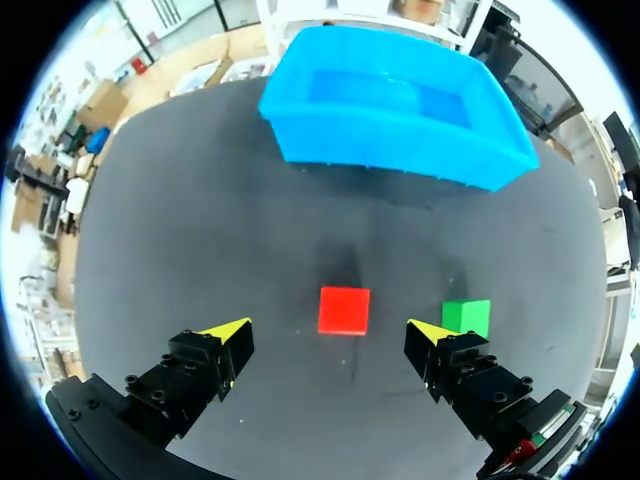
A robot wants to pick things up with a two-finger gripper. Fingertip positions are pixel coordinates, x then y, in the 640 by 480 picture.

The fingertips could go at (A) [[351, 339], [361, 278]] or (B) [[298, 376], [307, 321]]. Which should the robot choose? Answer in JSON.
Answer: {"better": "A", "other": "finger_hits_object"}

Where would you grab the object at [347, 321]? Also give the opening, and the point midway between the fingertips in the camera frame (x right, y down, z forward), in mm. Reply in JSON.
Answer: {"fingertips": [[305, 305], [377, 309]], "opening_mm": 52, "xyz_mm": [9, 45, 146]}

